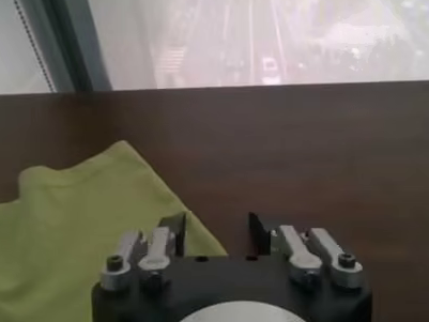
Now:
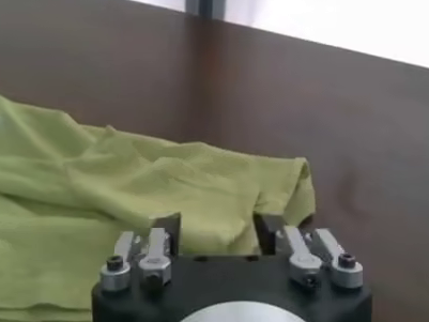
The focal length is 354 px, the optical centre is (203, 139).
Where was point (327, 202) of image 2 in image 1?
out of view
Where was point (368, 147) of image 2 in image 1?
out of view
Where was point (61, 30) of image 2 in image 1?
out of view
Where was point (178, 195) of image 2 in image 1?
out of view
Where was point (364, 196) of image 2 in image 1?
out of view
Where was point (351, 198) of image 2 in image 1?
out of view
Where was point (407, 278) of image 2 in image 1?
out of view
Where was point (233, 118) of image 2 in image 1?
out of view
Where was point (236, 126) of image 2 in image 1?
out of view
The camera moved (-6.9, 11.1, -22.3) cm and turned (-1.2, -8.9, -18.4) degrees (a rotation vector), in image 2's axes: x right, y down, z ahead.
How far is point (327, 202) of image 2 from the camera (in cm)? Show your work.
Match in image 1: out of view, so can't triangulate
Depth ~ 32.4 cm
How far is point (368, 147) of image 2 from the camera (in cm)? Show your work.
Match in image 1: out of view, so can't triangulate
Depth ~ 38.6 cm
